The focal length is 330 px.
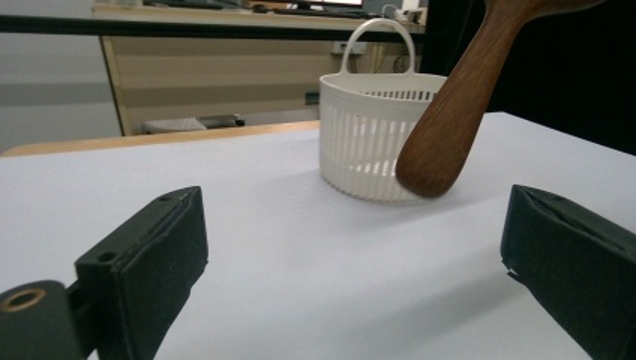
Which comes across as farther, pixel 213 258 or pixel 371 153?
pixel 371 153

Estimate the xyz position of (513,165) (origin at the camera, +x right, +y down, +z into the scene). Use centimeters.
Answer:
(24.7, -1.8, 41.0)

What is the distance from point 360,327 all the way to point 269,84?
1.422 metres

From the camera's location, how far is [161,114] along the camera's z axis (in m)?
1.350

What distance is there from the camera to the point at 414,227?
0.280m

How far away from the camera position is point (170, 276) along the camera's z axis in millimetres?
74

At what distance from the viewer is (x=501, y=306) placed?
20.8 cm

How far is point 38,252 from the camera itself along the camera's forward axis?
22.5cm

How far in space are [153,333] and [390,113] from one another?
23.6 cm

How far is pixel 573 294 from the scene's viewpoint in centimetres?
7.1

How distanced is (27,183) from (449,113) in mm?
368

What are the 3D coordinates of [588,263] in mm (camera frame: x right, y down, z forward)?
(56, 17, 67)

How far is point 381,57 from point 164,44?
99.2 cm

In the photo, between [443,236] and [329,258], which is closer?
[329,258]

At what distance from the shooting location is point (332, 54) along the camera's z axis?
1548 millimetres

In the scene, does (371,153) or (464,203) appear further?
(464,203)

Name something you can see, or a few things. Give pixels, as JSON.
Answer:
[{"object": "hoop handle", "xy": [410, 45]}]

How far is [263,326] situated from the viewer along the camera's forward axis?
18.5 cm
